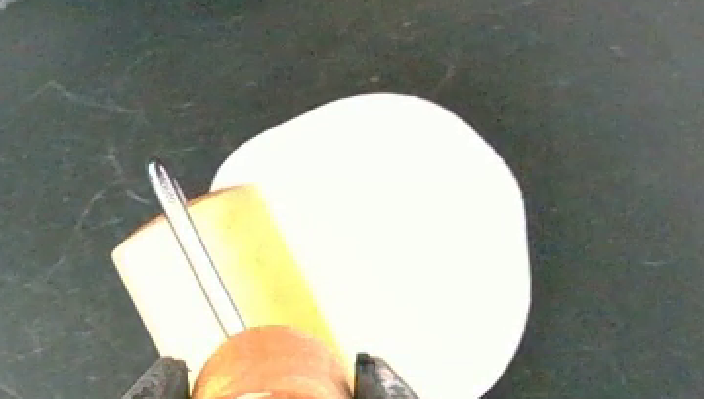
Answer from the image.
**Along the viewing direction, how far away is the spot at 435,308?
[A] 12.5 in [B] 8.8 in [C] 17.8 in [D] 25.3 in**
[B]

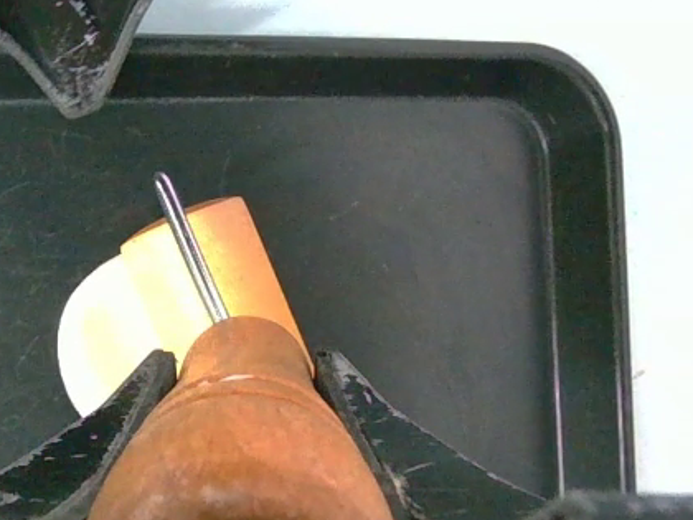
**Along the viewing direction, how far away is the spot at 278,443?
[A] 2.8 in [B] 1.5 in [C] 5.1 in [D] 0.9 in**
[A]

